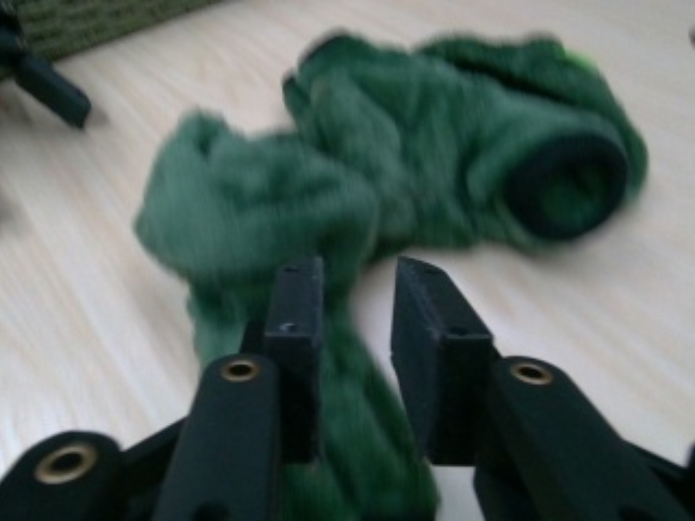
Measured from the camera, the cloth at x=459, y=163 is 0.197 m away.
From the viewpoint of this photo, the surface at x=183, y=259 is 0.159 m away.
The surface at x=667, y=328 appears at a camera distance of 0.193 m.
The surface at x=77, y=220 has a depth from the camera of 0.224 m.
The distance from the camera to the surface at x=654, y=35 is 0.331 m.
In camera coordinates, the surface at x=5, y=311 has a depth of 0.191 m.
